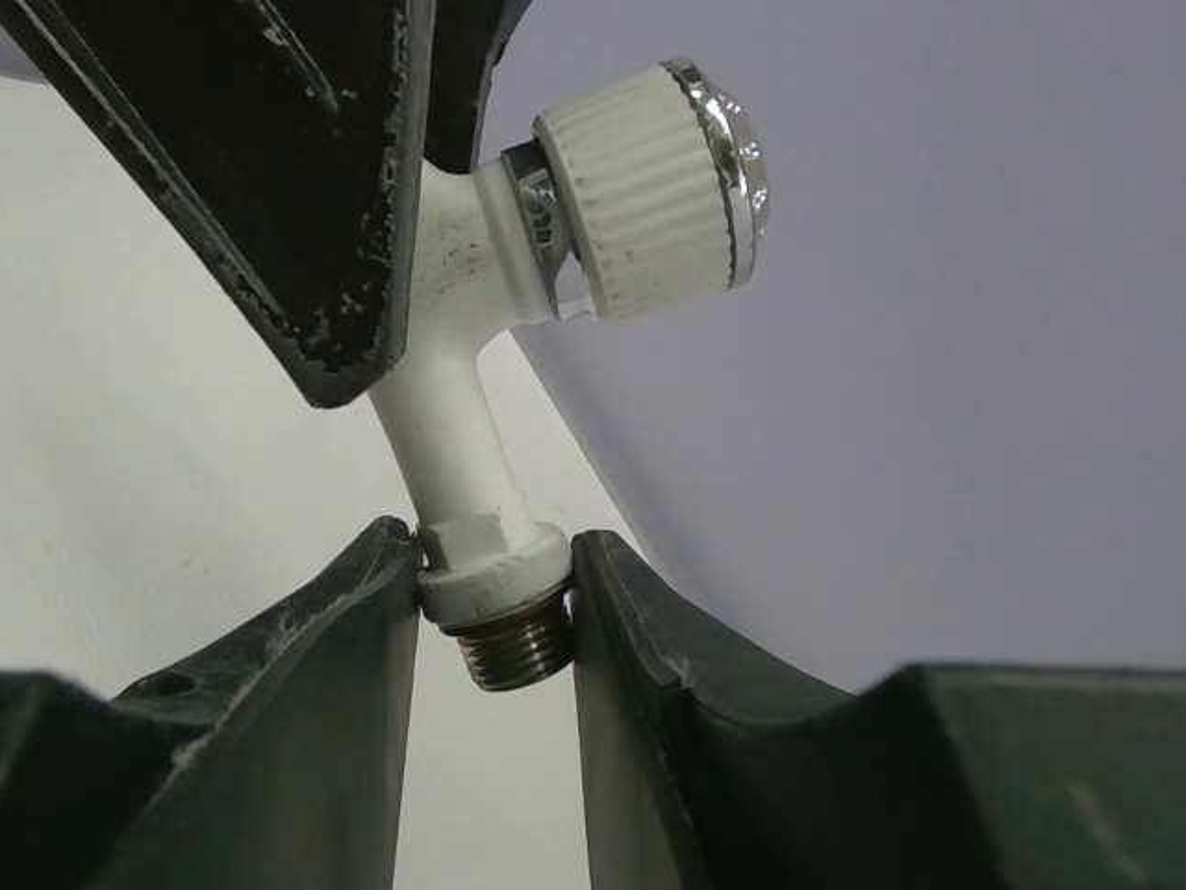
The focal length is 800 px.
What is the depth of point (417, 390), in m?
0.128
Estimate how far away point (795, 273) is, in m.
0.647
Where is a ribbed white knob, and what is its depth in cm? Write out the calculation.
Position in the image: (660, 175)
Edges: (626, 80), (698, 293)
Apparent size = sqrt((698 - 626)**2 + (293 - 80)**2) = 225 px
Real size ~ 3.4 cm
Depth = focal length * real size / apparent size = 800 * 3.4 / 225 = 12.1 cm
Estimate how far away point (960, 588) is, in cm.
59.8
